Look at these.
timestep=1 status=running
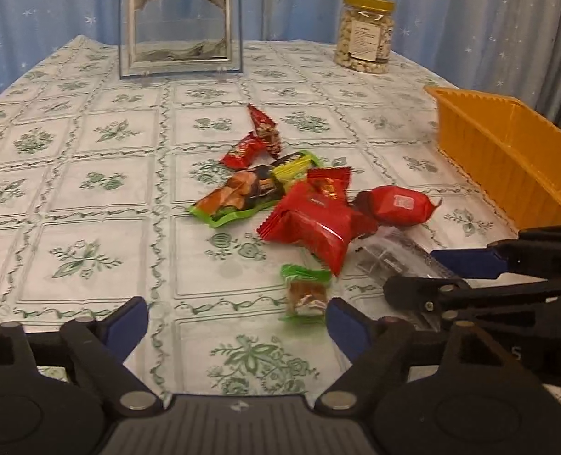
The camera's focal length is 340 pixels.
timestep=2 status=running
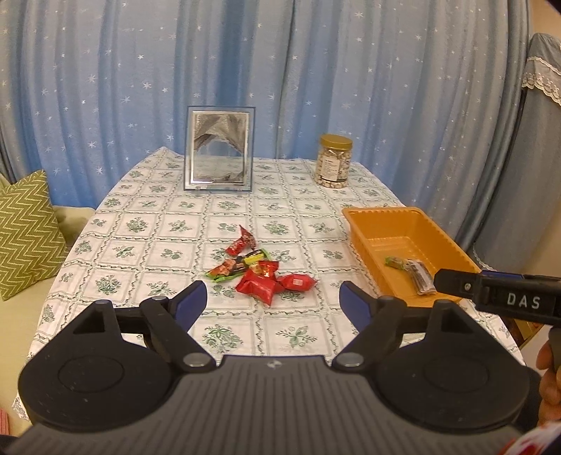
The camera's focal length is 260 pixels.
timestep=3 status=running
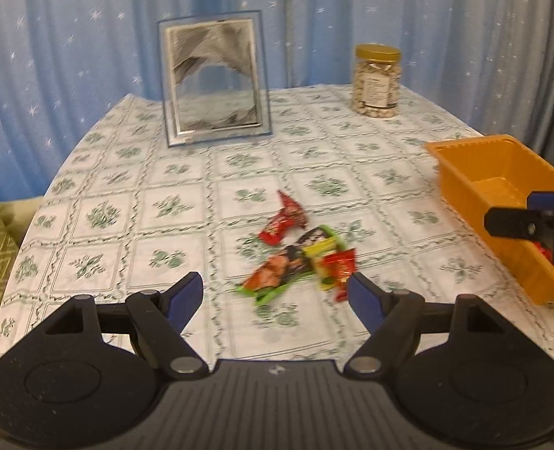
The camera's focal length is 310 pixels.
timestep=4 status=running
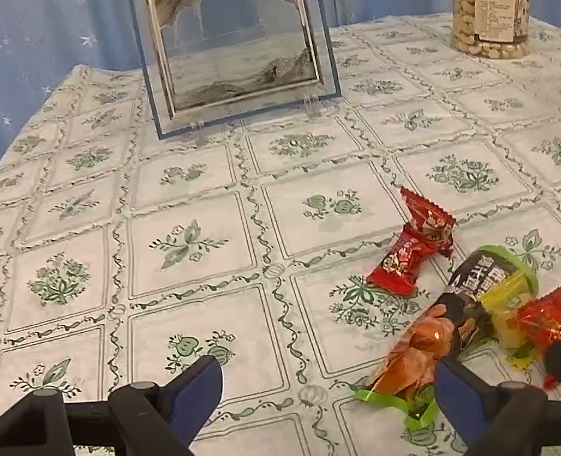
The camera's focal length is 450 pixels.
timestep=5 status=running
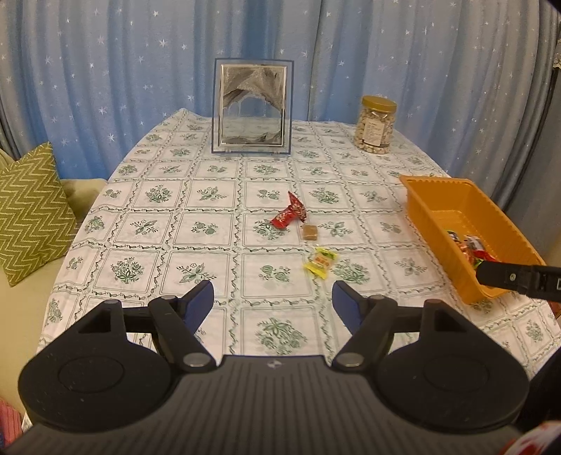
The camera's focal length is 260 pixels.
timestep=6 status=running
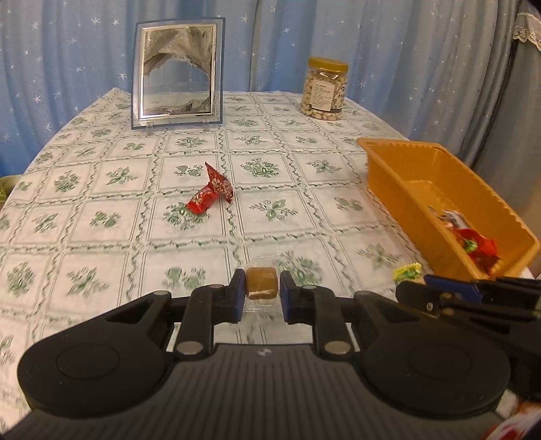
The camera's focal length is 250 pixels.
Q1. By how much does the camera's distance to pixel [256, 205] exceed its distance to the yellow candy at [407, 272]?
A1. approximately 12.2 centimeters

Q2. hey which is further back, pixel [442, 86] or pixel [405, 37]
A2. pixel [442, 86]

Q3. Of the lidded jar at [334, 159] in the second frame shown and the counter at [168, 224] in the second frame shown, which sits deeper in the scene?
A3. the lidded jar

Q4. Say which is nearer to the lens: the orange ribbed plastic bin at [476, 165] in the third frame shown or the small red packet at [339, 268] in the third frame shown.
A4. the small red packet

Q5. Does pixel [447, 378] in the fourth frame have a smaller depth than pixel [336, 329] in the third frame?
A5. yes

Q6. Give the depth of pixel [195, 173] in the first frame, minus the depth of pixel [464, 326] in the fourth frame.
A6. 8.6 centimeters

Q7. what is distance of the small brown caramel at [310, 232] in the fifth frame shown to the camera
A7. approximately 37.6 centimeters

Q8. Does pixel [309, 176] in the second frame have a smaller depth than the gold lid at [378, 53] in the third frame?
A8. no

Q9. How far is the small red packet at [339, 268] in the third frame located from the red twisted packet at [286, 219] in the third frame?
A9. approximately 8.4 centimeters

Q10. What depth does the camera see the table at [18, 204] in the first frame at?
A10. approximately 21.9 centimeters

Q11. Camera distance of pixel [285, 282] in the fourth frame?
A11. approximately 25.6 centimeters

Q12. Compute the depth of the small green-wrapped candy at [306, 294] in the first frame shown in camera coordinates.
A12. approximately 18.0 centimeters

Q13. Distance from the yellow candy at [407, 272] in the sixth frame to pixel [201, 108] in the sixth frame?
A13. approximately 41.1 centimeters

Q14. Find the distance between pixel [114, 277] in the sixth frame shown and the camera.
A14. approximately 20.0 centimeters

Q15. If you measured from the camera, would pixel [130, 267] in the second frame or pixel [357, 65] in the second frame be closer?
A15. pixel [130, 267] in the second frame

